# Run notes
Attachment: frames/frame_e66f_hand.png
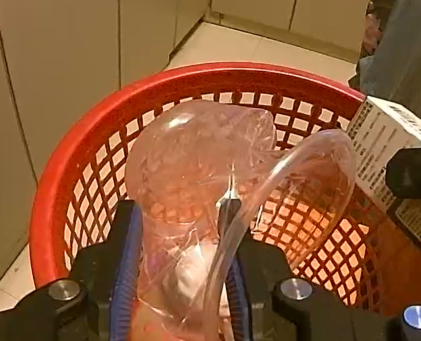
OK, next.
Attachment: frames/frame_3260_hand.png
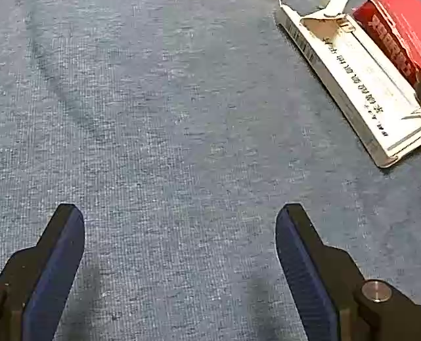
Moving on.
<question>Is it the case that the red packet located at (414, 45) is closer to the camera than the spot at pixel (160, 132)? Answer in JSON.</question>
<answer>{"estimate": false}</answer>
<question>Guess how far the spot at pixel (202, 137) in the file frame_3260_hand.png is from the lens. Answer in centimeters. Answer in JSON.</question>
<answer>{"estimate_cm": 19.3}</answer>
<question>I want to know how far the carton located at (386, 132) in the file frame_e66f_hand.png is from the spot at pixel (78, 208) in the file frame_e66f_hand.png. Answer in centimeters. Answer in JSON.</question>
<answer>{"estimate_cm": 14.3}</answer>
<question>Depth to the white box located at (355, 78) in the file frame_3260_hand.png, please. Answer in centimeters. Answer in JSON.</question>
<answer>{"estimate_cm": 21.5}</answer>
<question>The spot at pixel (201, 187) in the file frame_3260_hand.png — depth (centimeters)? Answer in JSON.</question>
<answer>{"estimate_cm": 18.1}</answer>
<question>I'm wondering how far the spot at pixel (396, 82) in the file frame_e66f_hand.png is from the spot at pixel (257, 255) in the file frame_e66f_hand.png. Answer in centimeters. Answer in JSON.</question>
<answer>{"estimate_cm": 43.6}</answer>
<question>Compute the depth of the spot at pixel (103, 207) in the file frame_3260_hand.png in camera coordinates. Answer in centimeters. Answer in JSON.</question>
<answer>{"estimate_cm": 16.6}</answer>
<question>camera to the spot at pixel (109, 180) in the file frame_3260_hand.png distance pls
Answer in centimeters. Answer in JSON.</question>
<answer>{"estimate_cm": 17.2}</answer>
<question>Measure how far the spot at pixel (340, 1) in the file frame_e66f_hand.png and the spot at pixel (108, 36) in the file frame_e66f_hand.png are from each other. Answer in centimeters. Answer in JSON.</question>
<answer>{"estimate_cm": 97.9}</answer>
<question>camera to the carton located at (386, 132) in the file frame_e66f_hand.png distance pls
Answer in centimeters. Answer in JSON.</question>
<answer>{"estimate_cm": 15.5}</answer>
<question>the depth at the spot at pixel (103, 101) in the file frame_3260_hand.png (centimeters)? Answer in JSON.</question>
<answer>{"estimate_cm": 18.9}</answer>
